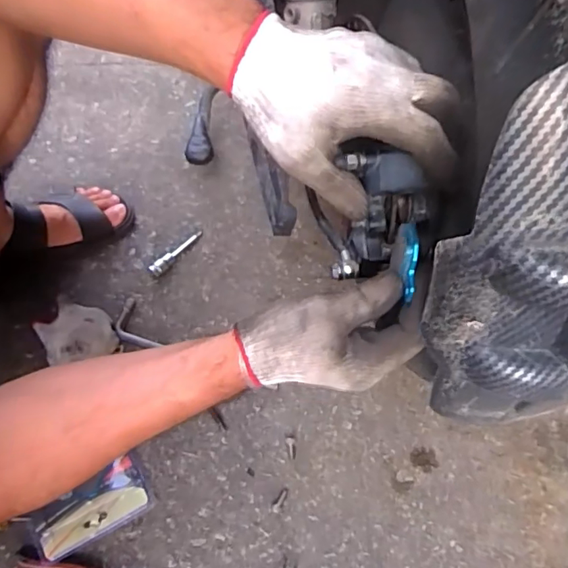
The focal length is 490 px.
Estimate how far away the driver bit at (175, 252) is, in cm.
71.8
